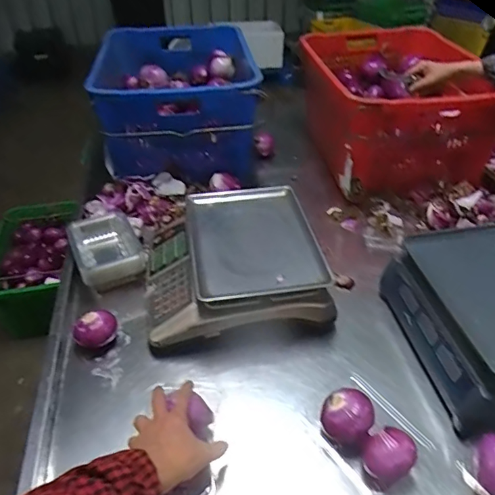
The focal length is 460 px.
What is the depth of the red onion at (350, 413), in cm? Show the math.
Edge pixels: (347, 387), (347, 446)
Actual span: about 9.0 cm
Span in pixels = 446 - 387 = 59 px
Distance from the camera = focal length * actual span / span in pixels = 460 * 9.0 / 59 = 70.2 cm
